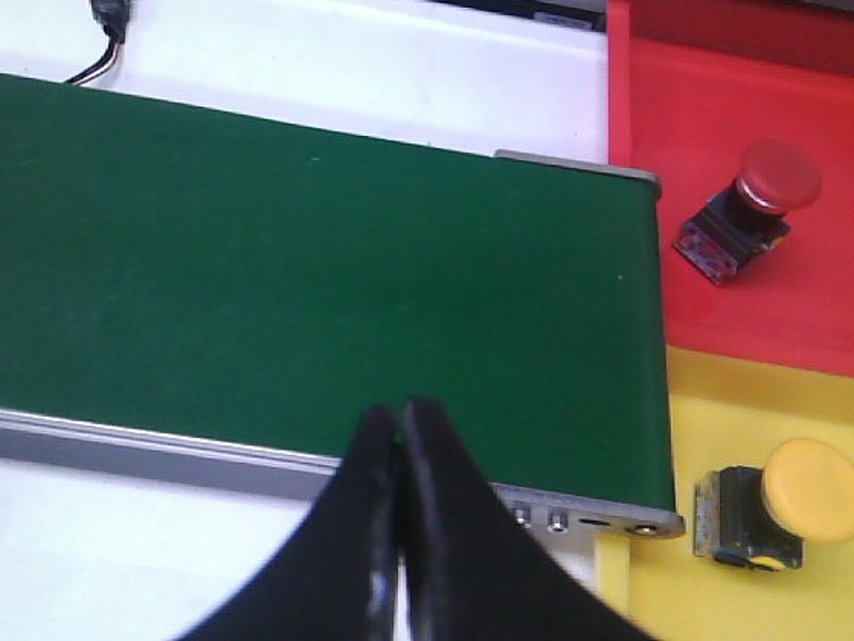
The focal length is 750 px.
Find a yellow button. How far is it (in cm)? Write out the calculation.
Position in the image: (776, 504)
Opposite edges: (815, 438), (815, 542)
Span in the image = 542 − 438 = 104 px
Actual span ≈ 3.7 cm
Depth = focal length × actual span / span in the image = 750 × 3.7 / 104 = 26.7 cm
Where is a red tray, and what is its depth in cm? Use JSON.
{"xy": [813, 77], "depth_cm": 49.2}
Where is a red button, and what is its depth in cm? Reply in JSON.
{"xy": [751, 208], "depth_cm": 35.7}
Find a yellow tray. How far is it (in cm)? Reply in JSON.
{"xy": [830, 414], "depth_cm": 36.6}
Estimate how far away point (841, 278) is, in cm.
41.6
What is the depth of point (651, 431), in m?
0.287
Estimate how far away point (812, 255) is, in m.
0.422
